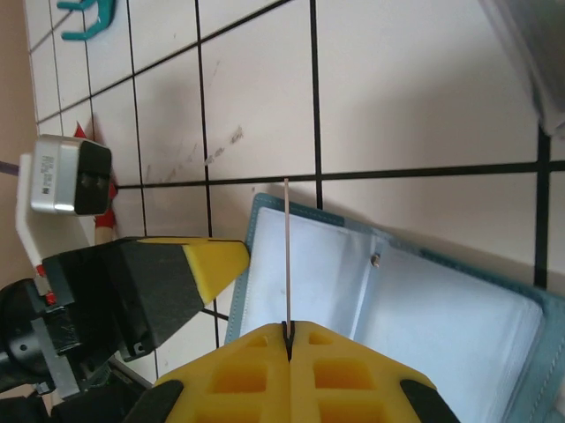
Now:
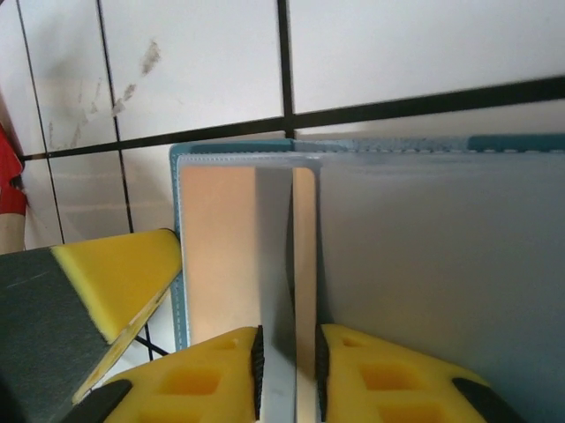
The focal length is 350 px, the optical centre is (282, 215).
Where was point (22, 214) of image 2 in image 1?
[112, 228]
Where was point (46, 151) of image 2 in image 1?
[141, 183]
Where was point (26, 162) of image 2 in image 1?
[120, 190]
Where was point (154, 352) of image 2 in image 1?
[219, 319]
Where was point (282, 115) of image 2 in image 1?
[314, 173]
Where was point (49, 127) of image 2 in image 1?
[148, 168]
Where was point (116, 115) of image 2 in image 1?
[207, 164]
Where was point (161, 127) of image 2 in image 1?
[240, 174]
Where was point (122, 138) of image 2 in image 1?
[210, 179]
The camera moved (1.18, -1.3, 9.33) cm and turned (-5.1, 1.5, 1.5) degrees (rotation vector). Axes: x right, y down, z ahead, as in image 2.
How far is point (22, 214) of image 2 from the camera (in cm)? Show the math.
Match in image 1: (112, 228)
Lens distortion: small
With the camera's turn undone = (112, 228) rotated by (5.1, -1.5, -1.5) degrees = (101, 201)
Shift in x = 101 − 22 = 79 px
Pixels from centre = 101 − 282 = -181 px
Depth = (focal length × move right − pixels from centre × move ahead) / shift = (350 × 1.18 − (-181) × 9.33) / 79 = (413 − (-1688.73)) / 79 = 2101.73 / 79 = 26.6 cm
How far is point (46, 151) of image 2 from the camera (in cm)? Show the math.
Match in image 1: (141, 183)
Lens distortion: small
With the camera's turn undone = (141, 183) rotated by (5.1, -1.5, -1.5) degrees = (127, 155)
Shift in x = 127 − 46 = 81 px
Pixels from centre = 127 − 282 = -155 px
Depth = (focal length × move right − pixels from centre × move ahead) / shift = (350 × 1.18 − (-155) × 9.33) / 81 = (413 − (-1446.15)) / 81 = 1859.15 / 81 = 23.0 cm
